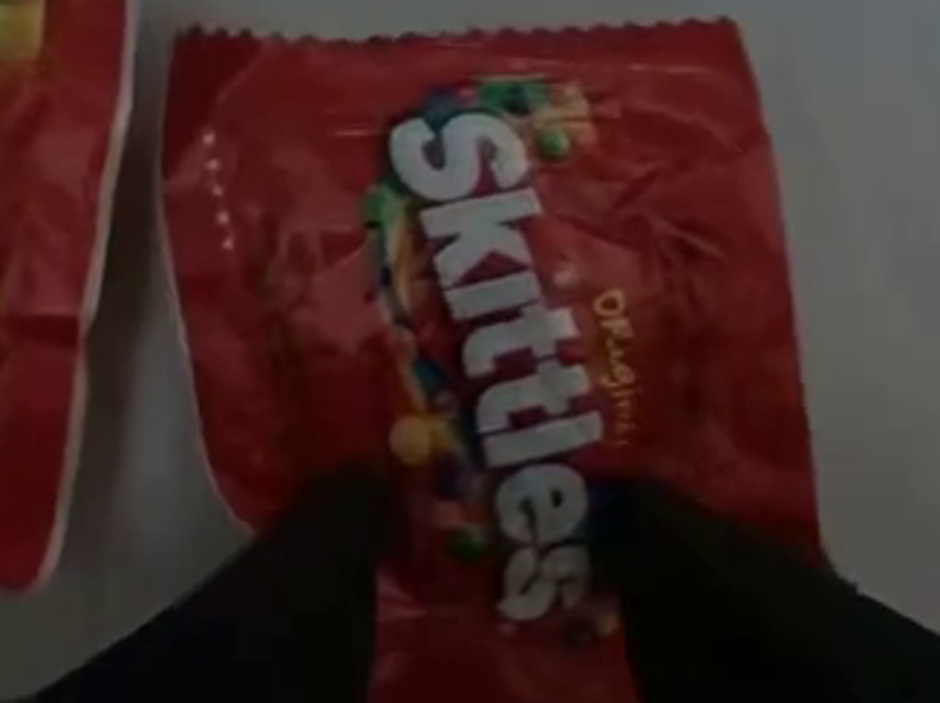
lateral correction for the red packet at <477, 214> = left: 4 millimeters
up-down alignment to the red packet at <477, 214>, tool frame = up: 35 millimeters
